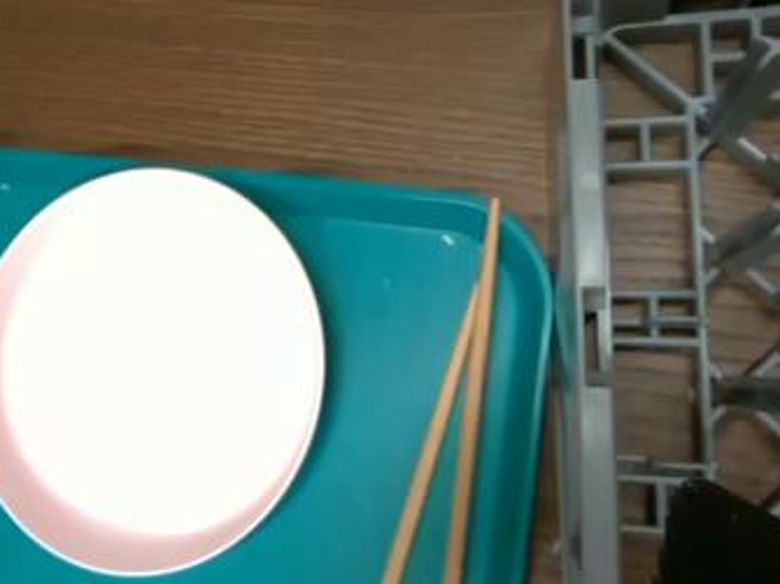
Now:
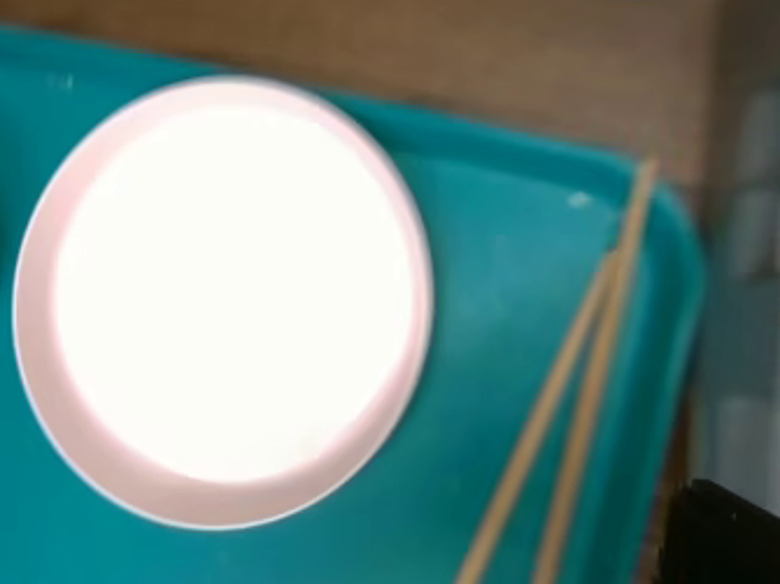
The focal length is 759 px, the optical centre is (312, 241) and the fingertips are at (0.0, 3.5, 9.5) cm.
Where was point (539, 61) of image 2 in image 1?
[402, 122]
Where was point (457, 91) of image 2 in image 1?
[338, 156]
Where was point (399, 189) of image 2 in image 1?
[288, 249]
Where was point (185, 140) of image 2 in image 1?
[105, 228]
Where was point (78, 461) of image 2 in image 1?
[32, 529]
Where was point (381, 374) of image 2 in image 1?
[291, 416]
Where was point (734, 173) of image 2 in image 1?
[557, 202]
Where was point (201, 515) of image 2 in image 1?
[144, 563]
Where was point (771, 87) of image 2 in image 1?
[560, 129]
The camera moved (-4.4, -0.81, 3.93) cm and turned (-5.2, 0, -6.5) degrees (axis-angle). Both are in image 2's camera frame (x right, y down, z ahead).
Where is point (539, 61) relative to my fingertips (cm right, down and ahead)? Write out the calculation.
Match in image 1: (402, 122)
Lens distortion: small
Without the rotation = (402, 122) rotated by (5.2, 0, 6.5) degrees = (421, 62)
Disparity in x = 421 - 539 = -118 px
Pixels from centre = 421 - 312 = 109 px
Depth = (focal length * move right - pixels from centre * move ahead) / disparity = (759 * (-4.4) - 109 * 3.93) / (-118) = (-3339.6 - 428.37) / (-118) = -3767.97 / (-118) = 31.9 cm
Right of the camera = (x - centre x) * depth / focal length = (539 - 312) * 31.9 / 759 = 9.5 cm
Down from the camera = (y - centre y) * depth / focal length = (61 - 241) * 31.9 / 759 = -7.6 cm
From the fingertips = (right, down, depth) - fingertips = (9.5, -7.6, 31.9) - (0.0, 3.5, 9.5) = (9.5, -11.1, 22.4) cm
If I closed now, would that point be between the fingertips? no
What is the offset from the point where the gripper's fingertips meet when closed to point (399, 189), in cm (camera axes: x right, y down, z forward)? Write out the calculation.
Match in image 1: (288, 249)
Lens distortion: small
Without the rotation = (288, 249) rotated by (5.2, 0, 6.5) degrees = (291, 177)
Disparity in x = 291 - 399 = -108 px
Pixels from centre = 291 - 312 = -21 px
Depth = (focal length * move right - pixels from centre * move ahead) / disparity = (759 * (-4.4) - (-21) * 3.93) / (-108) = (-3339.6 - (-82.53)) / (-108) = -3257.07 / (-108) = 30.2 cm
Right of the camera = (x - centre x) * depth / focal length = (399 - 312) * 30.2 / 759 = 3.5 cm
Down from the camera = (y - centre y) * depth / focal length = (189 - 241) * 30.2 / 759 = -2.1 cm
From the fingertips = (right, down, depth) - fingertips = (3.5, -2.1, 30.2) - (0.0, 3.5, 9.5) = (3.5, -5.6, 20.7) cm
If I closed now, would that point be between the fingertips? no
